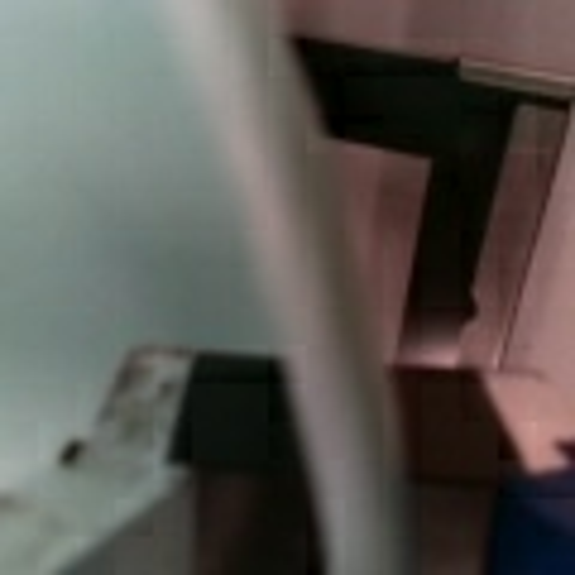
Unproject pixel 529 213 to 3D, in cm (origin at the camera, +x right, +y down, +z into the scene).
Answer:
(5.4, -2.4, 18.0)

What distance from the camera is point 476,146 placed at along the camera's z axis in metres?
0.178

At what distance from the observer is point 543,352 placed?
25.2 centimetres

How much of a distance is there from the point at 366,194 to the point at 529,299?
0.067 metres

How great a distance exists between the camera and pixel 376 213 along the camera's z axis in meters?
0.231

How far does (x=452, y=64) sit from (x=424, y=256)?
0.161 ft

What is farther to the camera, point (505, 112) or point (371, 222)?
point (371, 222)

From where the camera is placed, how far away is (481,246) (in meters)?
0.188

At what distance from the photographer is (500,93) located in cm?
17.0

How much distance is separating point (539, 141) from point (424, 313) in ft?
0.181

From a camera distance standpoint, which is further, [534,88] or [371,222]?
[371,222]

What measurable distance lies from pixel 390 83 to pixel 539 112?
0.036 m

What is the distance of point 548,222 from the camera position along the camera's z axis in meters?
0.232

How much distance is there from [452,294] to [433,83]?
0.181ft

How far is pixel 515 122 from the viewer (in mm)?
172

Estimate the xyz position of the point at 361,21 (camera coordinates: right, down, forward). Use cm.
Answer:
(1.5, -8.6, 21.7)

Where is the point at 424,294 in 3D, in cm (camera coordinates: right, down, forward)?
(3.1, -0.4, 19.9)

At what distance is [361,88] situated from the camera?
0.598 feet

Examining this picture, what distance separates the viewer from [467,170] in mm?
181

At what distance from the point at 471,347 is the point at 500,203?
4.2cm
